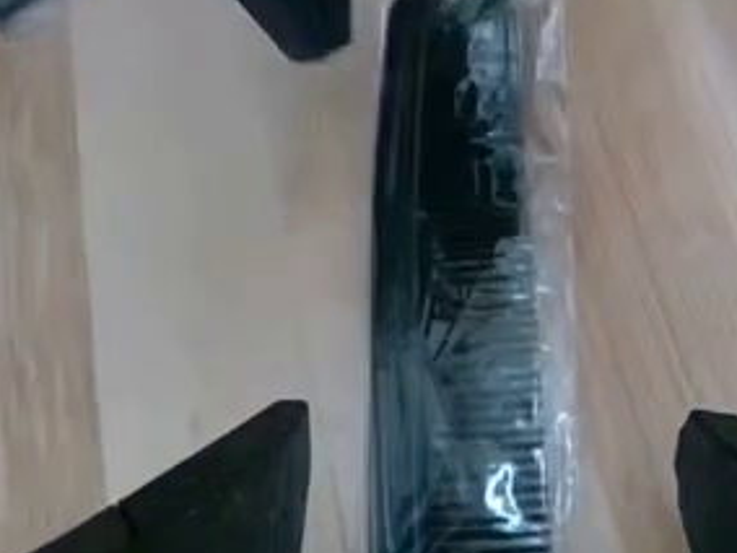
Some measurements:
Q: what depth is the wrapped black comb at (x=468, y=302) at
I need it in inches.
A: Around 5.9 in
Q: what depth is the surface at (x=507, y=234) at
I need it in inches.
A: Around 6.0 in
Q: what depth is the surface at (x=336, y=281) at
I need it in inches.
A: Around 6.3 in
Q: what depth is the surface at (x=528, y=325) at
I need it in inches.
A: Around 5.7 in
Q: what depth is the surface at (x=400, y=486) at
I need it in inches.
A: Around 5.5 in
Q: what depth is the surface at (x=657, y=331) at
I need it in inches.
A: Around 5.5 in
